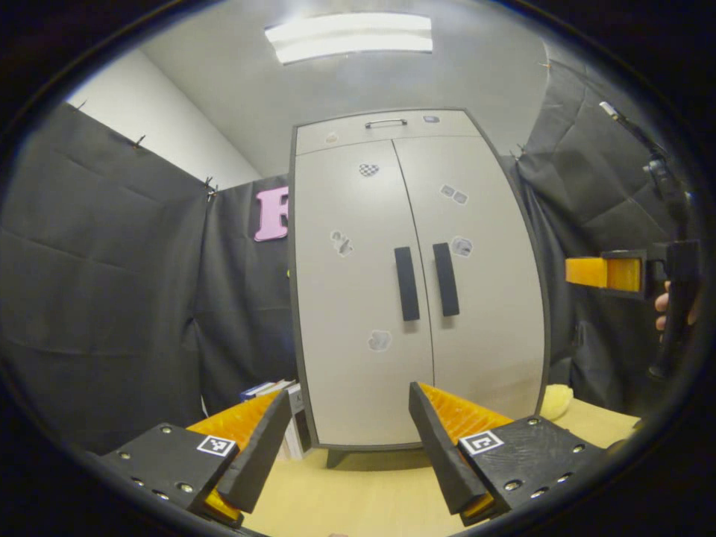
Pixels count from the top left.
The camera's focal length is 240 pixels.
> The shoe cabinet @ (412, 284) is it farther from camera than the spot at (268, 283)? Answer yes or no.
no
